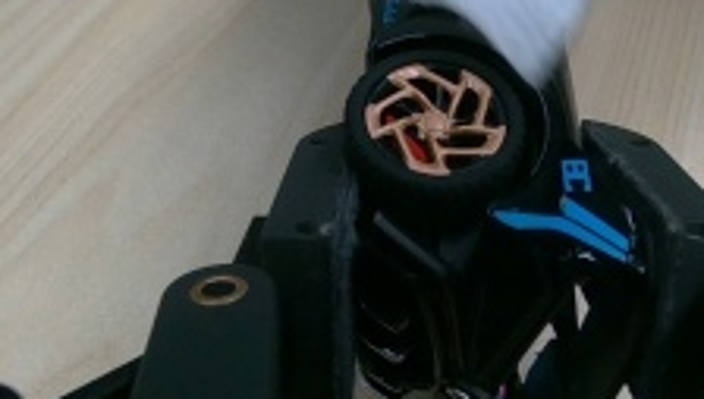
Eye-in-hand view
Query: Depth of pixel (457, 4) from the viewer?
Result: 8.9 cm
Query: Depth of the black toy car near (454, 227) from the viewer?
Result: 8.7 cm
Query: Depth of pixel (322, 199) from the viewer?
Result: 8.1 cm
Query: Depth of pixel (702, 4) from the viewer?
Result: 18.0 cm
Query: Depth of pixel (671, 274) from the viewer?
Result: 7.0 cm
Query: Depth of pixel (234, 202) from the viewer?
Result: 15.2 cm
